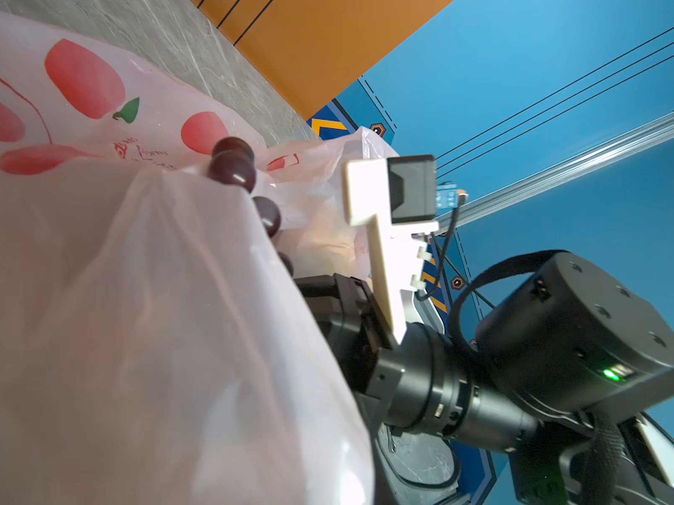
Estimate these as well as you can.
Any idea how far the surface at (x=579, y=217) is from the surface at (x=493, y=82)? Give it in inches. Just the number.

17.9

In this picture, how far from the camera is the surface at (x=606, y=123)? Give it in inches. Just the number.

28.6

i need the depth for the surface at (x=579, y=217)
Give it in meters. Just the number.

0.783

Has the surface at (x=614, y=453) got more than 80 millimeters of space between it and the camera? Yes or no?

Yes.

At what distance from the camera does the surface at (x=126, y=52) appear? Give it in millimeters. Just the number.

250

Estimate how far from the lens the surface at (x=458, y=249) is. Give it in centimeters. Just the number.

97.5

